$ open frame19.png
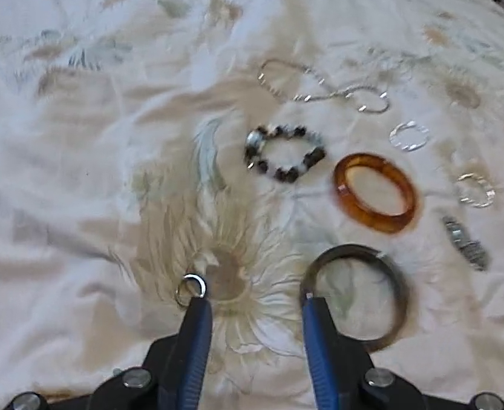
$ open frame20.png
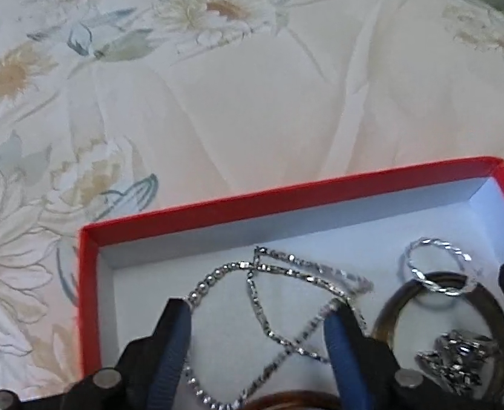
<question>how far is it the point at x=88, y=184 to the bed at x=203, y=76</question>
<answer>10.7 centimeters</answer>
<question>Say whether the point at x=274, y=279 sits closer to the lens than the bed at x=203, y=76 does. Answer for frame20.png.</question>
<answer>yes</answer>
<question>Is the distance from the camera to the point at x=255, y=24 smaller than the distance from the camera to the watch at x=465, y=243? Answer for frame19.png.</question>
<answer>no</answer>
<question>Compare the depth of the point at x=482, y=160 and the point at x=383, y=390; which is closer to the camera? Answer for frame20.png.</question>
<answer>the point at x=383, y=390</answer>
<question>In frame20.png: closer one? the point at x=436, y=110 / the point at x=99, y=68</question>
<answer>the point at x=436, y=110</answer>
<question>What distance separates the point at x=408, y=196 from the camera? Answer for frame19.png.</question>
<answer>29.3 centimeters</answer>
